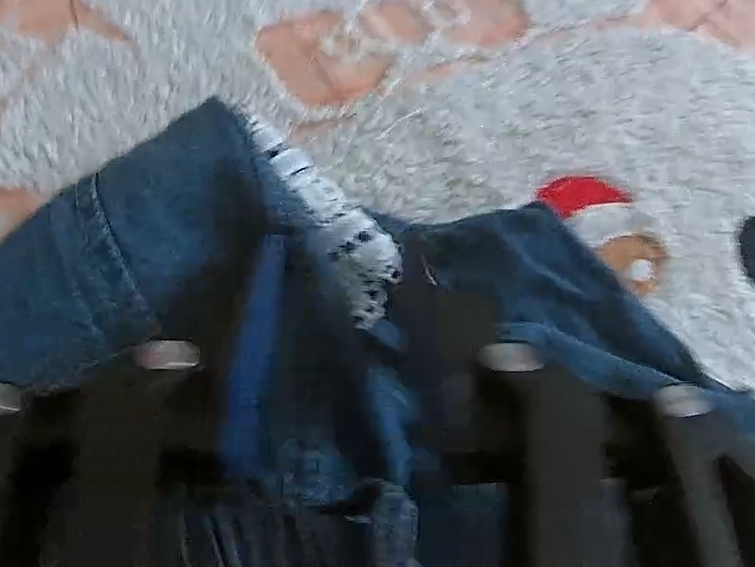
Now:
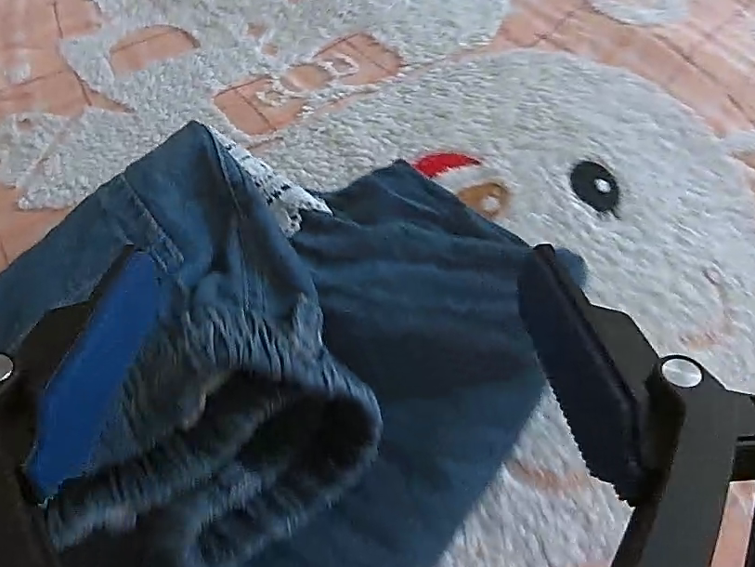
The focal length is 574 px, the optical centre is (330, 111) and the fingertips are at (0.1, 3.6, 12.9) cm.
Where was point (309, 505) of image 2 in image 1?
out of view
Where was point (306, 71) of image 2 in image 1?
[395, 12]
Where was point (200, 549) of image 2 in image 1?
out of view
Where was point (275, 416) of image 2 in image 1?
out of view
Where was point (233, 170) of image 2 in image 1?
[279, 204]
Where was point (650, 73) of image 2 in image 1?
out of view
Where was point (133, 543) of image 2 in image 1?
out of view
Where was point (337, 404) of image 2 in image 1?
out of view
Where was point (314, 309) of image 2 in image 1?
[402, 505]
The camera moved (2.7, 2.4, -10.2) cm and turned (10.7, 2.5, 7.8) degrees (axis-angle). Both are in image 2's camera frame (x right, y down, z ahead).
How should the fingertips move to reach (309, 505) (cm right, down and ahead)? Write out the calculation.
Match in image 1: out of view, so can't triangulate
Depth ≈ 14.1 cm
Right of the camera ≈ -0.6 cm
Down from the camera ≈ 11.7 cm
From the fingertips = (right, down, depth) - fingertips = (-0.6, 11.7, 14.1) - (0.1, 3.6, 12.9) = (-0.7, 8.1, 1.2) cm
Between the fingers? no
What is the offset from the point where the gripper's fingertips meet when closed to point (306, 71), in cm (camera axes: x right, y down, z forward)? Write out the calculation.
Match in image 1: (395, 12)
Lens distortion: small
Corrected for the turn = (395, 12) rotated by (-10.7, -2.5, -7.8) degrees = (362, 114)
Parallax in x = 362 - 306 = 56 px
Pixels from centre = 362 - 330 = 32 px
Depth = (focal length × move right - pixels from centre × move ahead) / parallax = (574 × 2.7 - 32 × (-10.2)) / 56 = (1549.8 - (-326.4)) / 56 = 1876.2 / 56 = 33.5 cm
Right of the camera = (x - centre x) × depth / focal length = (306 - 330) × 33.5 / 574 = -1.4 cm
Down from the camera = (y - centre y) × depth / focal length = (71 - 111) × 33.5 / 574 = -2.3 cm
From the fingertips = (right, down, depth) - fingertips = (-1.4, -2.3, 33.5) - (0.1, 3.6, 12.9) = (-1.5, -5.9, 20.6) cm
Between the fingers? no
